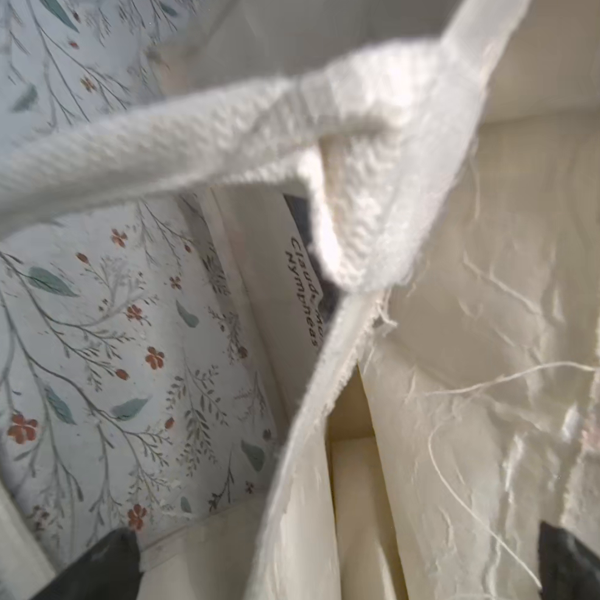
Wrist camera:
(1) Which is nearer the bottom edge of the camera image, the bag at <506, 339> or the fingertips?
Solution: the fingertips
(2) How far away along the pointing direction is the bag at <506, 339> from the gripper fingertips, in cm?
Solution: ~6.8 cm
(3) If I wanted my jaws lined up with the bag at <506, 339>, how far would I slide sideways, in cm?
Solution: right by 5.8 cm
